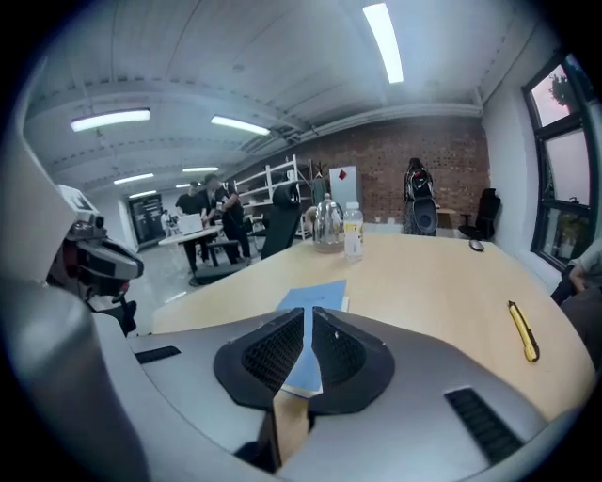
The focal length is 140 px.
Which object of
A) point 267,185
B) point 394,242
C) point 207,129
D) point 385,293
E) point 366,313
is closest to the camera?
point 366,313

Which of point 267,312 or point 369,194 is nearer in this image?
point 267,312

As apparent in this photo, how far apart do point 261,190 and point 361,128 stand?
2926 millimetres

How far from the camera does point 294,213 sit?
2.521 ft

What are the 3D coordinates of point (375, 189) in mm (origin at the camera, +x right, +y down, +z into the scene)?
(1384, -1046, 2595)

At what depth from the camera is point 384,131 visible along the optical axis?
213.7 cm

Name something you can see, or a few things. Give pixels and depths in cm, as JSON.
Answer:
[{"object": "notebook", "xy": [318, 295], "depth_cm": 30.7}]

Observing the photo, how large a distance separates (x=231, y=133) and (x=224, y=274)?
369.5 centimetres

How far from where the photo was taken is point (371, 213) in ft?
9.125

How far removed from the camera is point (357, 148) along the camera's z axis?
100.19 inches

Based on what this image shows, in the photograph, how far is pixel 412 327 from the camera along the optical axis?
0.643 ft

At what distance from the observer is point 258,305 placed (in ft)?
1.013

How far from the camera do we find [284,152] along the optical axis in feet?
11.733

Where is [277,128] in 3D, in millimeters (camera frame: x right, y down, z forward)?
(-721, -2704, 2815)

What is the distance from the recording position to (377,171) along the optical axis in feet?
8.123

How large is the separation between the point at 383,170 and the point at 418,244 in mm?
2535

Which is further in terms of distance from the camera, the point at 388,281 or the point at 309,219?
the point at 309,219

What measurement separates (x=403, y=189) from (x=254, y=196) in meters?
3.920
